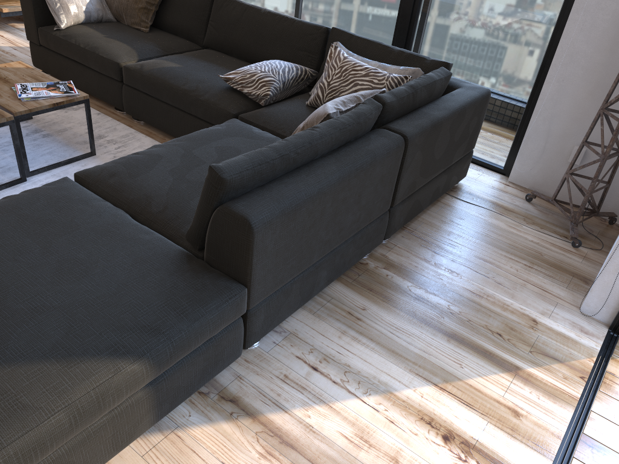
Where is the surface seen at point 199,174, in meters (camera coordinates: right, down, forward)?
(-0.45, -0.27, 2.20)

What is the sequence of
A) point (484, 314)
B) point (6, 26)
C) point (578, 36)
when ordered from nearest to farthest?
point (484, 314), point (578, 36), point (6, 26)

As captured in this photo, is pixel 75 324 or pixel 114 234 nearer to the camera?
pixel 75 324

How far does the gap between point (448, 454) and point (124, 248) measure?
4.06 feet

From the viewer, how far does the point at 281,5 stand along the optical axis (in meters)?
3.95

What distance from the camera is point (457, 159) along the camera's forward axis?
9.71 feet

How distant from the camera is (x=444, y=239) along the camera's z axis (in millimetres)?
2716

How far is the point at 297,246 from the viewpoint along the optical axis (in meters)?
1.87

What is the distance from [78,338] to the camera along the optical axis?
4.66 feet

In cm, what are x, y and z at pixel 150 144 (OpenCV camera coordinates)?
(-94, -57, 318)

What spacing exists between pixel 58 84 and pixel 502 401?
2.63 metres

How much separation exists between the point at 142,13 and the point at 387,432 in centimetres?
332

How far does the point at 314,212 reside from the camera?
187 centimetres

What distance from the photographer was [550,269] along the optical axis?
8.55ft

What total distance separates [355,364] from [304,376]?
200 millimetres

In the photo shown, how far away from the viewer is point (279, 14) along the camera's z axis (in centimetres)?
338

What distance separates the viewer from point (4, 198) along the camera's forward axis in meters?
1.97

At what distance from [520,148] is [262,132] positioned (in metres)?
1.61

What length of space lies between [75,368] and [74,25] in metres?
3.12

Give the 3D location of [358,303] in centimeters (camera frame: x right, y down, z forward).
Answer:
(21, 26, 224)

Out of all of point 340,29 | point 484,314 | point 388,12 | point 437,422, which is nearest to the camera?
point 437,422

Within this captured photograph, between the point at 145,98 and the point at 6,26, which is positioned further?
the point at 6,26
